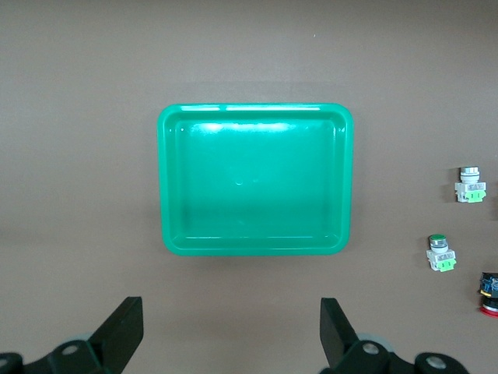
the green tray width across - 331 millimeters
